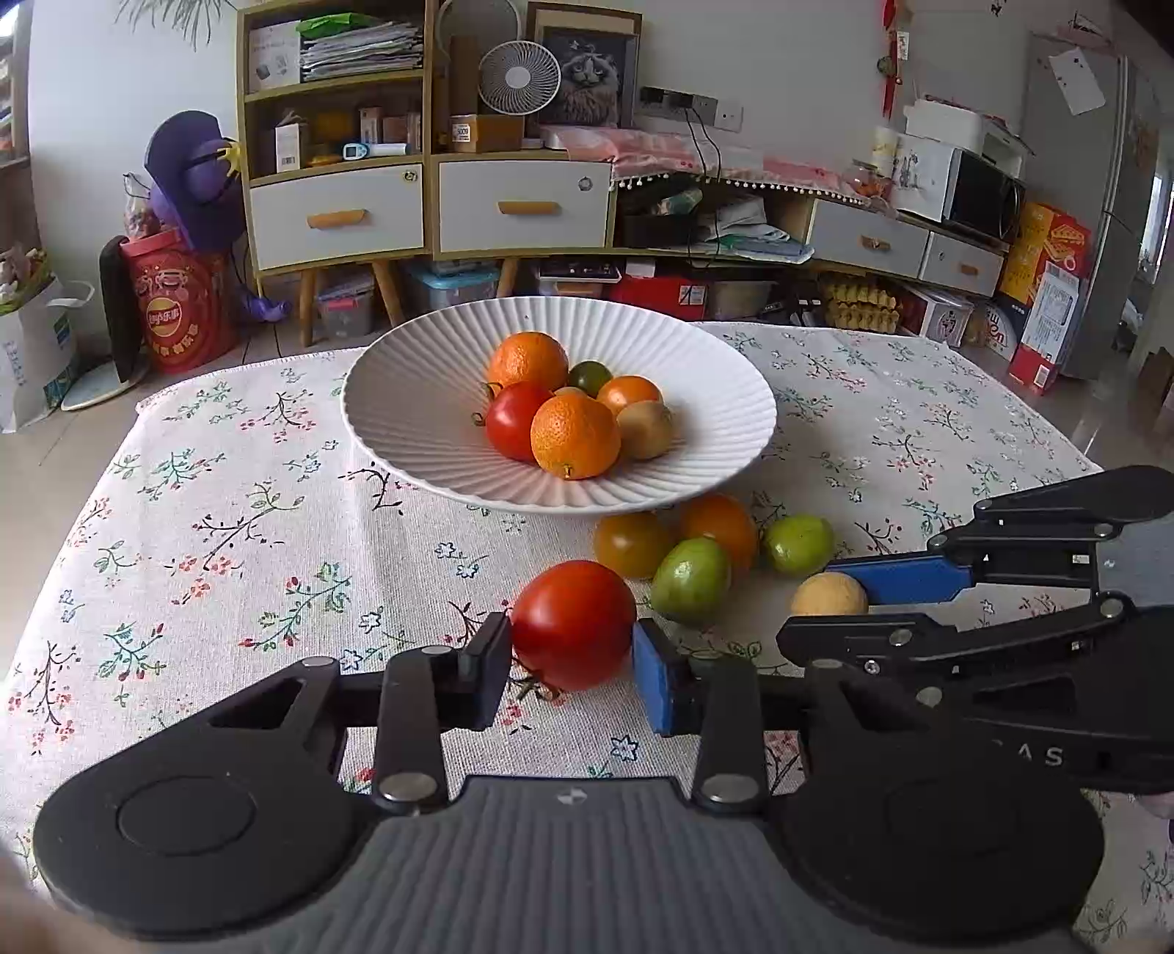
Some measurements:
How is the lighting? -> The room is lit well enough to see the table and the fruit clearly.
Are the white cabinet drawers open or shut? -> Shut
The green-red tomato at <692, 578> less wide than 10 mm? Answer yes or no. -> No
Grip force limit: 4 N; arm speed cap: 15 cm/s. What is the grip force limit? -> 4 N
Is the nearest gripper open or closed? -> Partly open, around a red tomato
